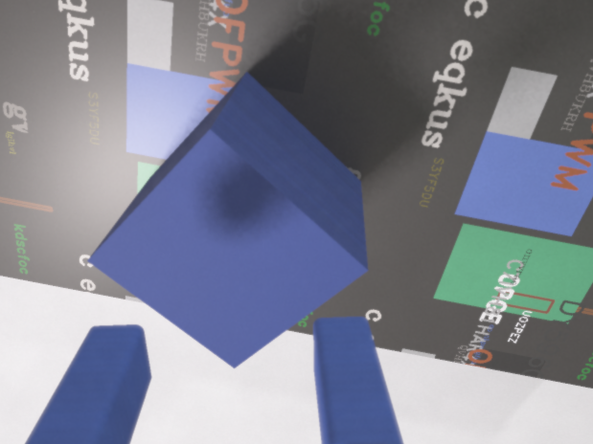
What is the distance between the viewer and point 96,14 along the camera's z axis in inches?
5.37

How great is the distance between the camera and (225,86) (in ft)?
0.471

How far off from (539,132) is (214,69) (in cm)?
9.2

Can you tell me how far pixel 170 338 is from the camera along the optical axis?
0.757 ft

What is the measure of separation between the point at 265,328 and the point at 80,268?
0.088 meters

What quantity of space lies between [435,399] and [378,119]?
0.490ft

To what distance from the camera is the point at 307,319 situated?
184mm

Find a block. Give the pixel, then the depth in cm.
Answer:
[240, 228], 11.2 cm

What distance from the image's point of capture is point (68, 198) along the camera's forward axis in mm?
166

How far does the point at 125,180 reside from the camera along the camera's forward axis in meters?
0.161

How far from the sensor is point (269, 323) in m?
0.125

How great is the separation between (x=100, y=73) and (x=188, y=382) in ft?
0.510

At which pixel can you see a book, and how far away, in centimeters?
(415,96), 14.1 centimeters

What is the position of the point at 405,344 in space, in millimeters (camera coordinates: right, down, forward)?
(39, 44, 186)

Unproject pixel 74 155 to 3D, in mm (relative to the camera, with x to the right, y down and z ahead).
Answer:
(-69, -21, 158)

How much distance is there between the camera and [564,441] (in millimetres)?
245
